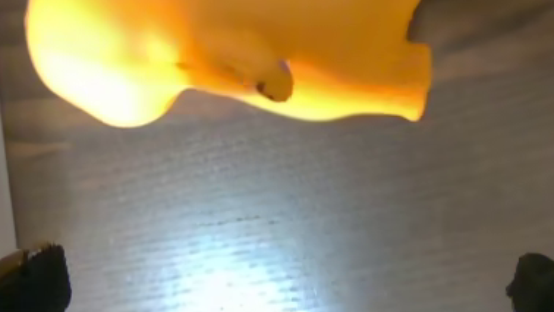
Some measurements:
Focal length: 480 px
How far is the spot at pixel (66, 32) from me, looking through this camera, in cm?
15 centimeters.
Compare the depth of the spot at pixel (299, 0) and the spot at pixel (358, 260); which is closer to the camera?
The spot at pixel (299, 0).
Tell me the distance from the camera to the spot at pixel (318, 12). Answer in cm.
15 centimeters.
